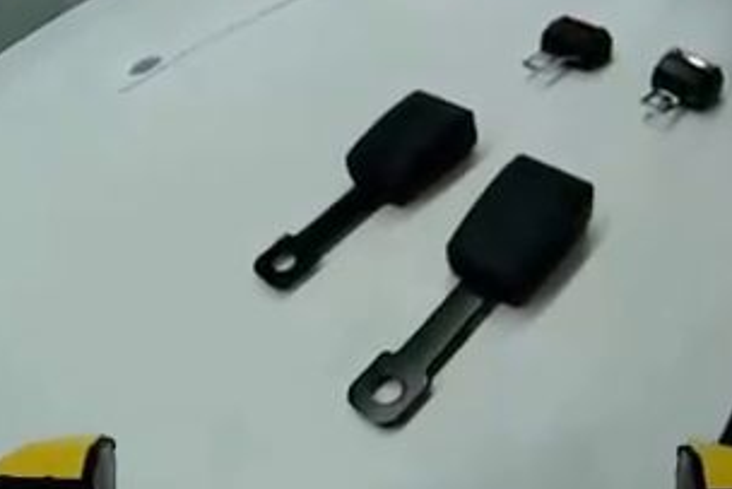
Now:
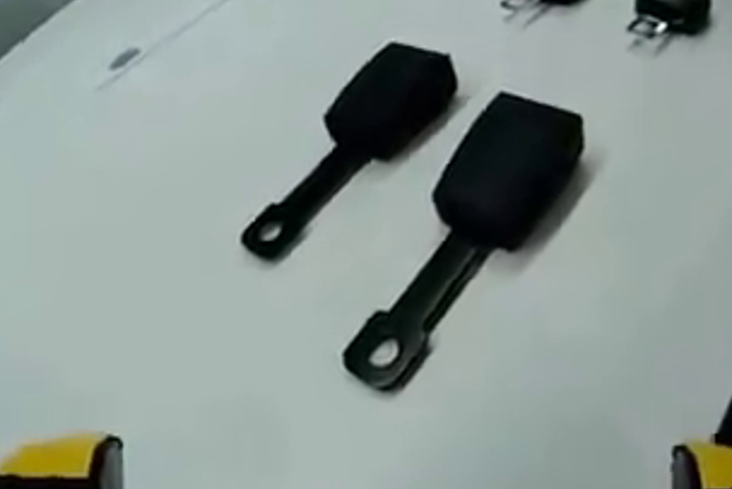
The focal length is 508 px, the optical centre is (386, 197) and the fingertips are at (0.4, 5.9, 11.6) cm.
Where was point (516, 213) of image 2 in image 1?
[524, 271]
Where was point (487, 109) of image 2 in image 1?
[505, 169]
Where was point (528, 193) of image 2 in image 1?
[536, 254]
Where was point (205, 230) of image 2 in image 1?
[217, 252]
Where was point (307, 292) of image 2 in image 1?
[314, 326]
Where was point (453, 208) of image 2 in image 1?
[465, 260]
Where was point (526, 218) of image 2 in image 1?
[532, 276]
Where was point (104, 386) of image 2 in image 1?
[99, 390]
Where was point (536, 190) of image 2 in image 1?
[544, 252]
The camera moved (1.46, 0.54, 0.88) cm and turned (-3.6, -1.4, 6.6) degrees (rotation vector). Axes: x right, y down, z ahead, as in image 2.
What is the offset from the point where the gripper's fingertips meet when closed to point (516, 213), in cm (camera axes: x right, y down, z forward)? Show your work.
Match in image 1: (524, 271)
Lens distortion: too large to triangulate
Depth by eye ~ 21.2 cm
Right of the camera = (x - centre x) * depth / focal length = (516 - 386) * 21.2 / 508 = 5.4 cm
Down from the camera = (y - centre y) * depth / focal length = (213 - 197) * 21.2 / 508 = 0.7 cm
Offset = (right, down, depth) - fingertips = (5.4, 0.7, 21.2) - (0.4, 5.9, 11.6) = (5.0, -5.2, 9.6) cm
Between the fingers? no
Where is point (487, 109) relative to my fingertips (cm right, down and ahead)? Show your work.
Match in image 1: (505, 169)
Lens distortion: small
With the camera's turn undone = (505, 169) rotated by (3.6, 1.4, -6.6) degrees = (513, 122)
Disparity in x = 513 - 487 = 26 px
Pixels from centre = 513 - 386 = 127 px
Depth = (focal length * move right - pixels from centre * move ahead) / disparity = (508 * 1.46 - 127 * 0.88) / 26 = (741.68 - 111.76) / 26 = 629.92 / 26 = 24.2 cm
Right of the camera = (x - centre x) * depth / focal length = (487 - 386) * 24.2 / 508 = 4.8 cm
Down from the camera = (y - centre y) * depth / focal length = (109 - 197) * 24.2 / 508 = -4.2 cm
Offset = (right, down, depth) - fingertips = (4.8, -4.2, 24.2) - (0.4, 5.9, 11.6) = (4.4, -10.1, 12.6) cm
Between the fingers? no
